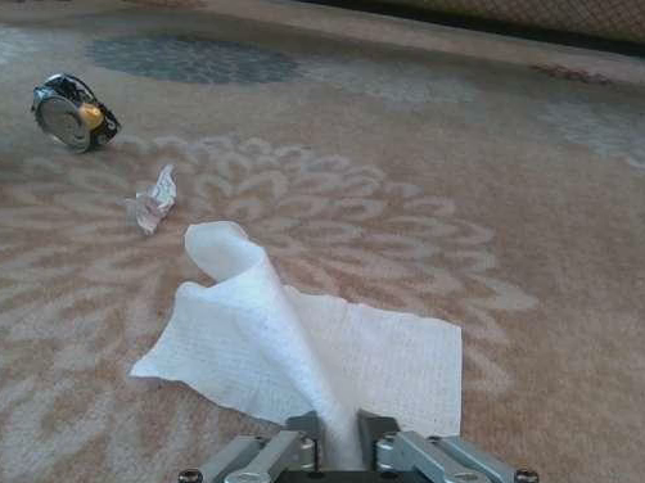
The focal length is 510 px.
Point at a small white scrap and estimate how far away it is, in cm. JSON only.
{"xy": [152, 202], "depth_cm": 37.6}
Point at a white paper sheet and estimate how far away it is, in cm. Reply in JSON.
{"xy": [297, 334], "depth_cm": 23.7}
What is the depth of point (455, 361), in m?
0.288
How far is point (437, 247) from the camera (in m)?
0.407
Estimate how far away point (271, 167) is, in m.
0.502
